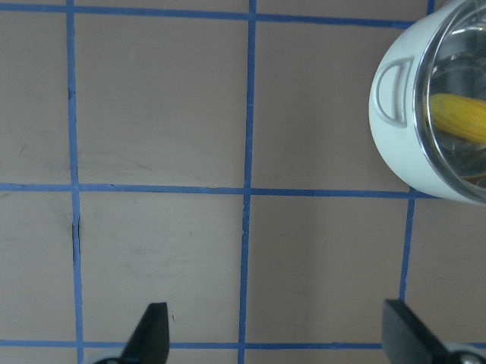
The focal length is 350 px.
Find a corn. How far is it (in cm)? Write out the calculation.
Pixel: (459, 115)
Edge pixels: (454, 135), (462, 97)
Apparent span = √((462 − 454)² + (135 − 97)²) = 39 px
Actual span ≈ 4.7 cm
Depth = focal length × actual span ÷ apparent span = 350 × 4.7 ÷ 39 = 42.2 cm
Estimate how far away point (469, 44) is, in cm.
43.7
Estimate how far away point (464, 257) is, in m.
0.524
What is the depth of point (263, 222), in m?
0.506
